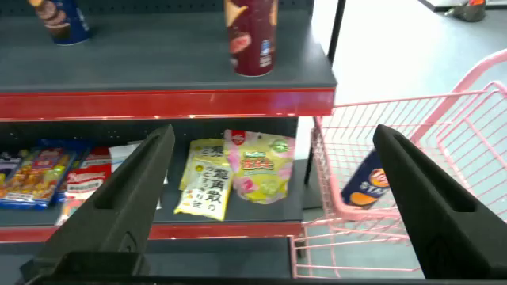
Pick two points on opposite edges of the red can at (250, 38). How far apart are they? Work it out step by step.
Real size ≈ 6.1 cm
Edges: (229, 38), (274, 38)
Apparent size = 274 − 229 = 45 px
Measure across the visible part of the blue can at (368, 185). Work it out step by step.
Real size ≈ 6.2 cm
Edges: (355, 172), (380, 196)
Apparent size = √((380 − 355)² + (196 − 172)²) = 35 px
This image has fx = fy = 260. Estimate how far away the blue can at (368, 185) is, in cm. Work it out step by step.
Distance from the camera = focal length × real size ÷ apparent size = 260 × 6.2 ÷ 35 = 46.1 cm
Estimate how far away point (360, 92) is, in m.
2.137
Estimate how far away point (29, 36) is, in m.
0.516
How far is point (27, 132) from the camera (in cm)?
82.0
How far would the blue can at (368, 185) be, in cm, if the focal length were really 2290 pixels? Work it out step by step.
Distance from the camera = focal length × real size ÷ apparent size = 2290 × 6.2 ÷ 35 = 405.7 cm
